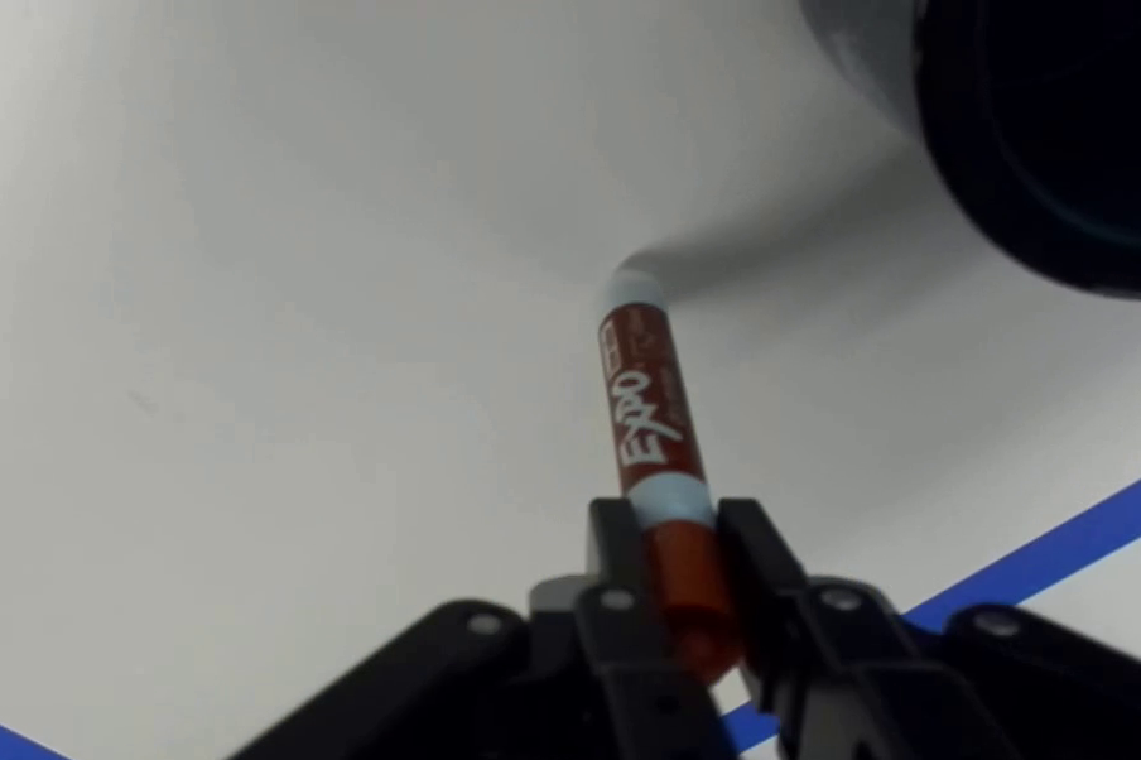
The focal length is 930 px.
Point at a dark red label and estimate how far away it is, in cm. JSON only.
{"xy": [656, 448], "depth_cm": 17.9}
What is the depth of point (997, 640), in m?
0.116
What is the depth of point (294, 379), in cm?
26.5
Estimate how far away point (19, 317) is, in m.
0.252
